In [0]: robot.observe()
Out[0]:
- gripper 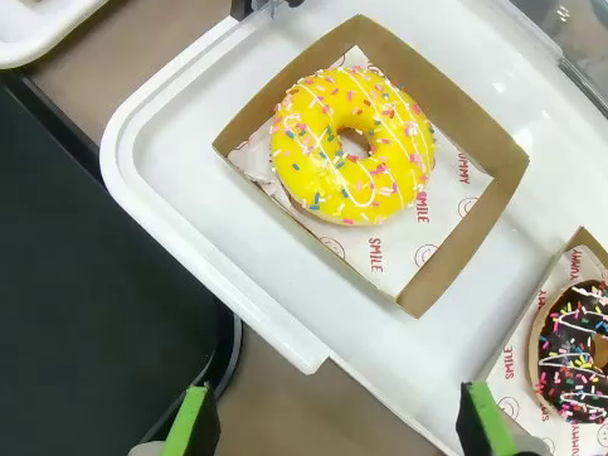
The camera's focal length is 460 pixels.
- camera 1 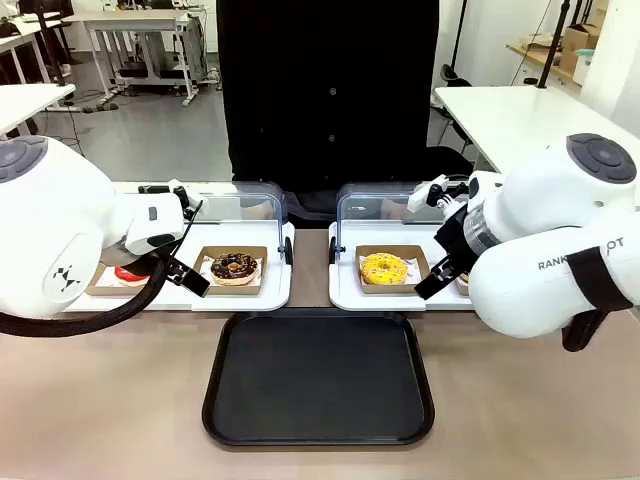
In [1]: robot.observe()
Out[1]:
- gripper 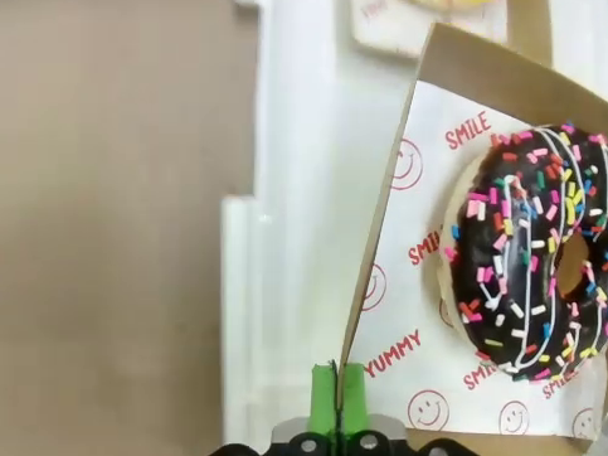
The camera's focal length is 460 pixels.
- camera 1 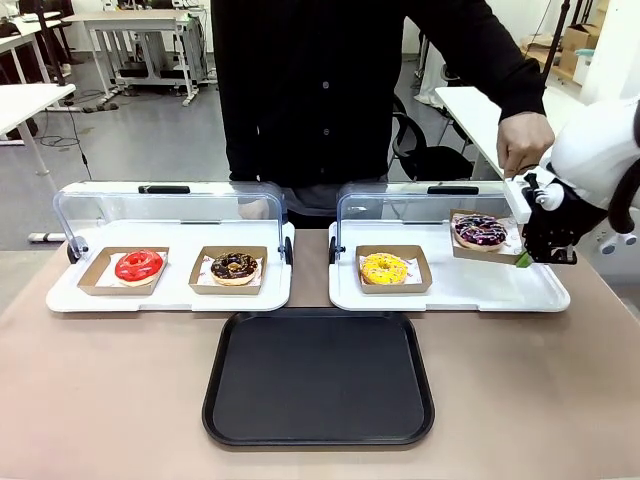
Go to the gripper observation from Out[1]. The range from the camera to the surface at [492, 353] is 12.9 cm.
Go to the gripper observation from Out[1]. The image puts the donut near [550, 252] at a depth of 12.4 cm.
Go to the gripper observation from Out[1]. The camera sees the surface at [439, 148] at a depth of 15.0 cm.
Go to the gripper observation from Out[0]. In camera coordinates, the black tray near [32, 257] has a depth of 24.0 cm.
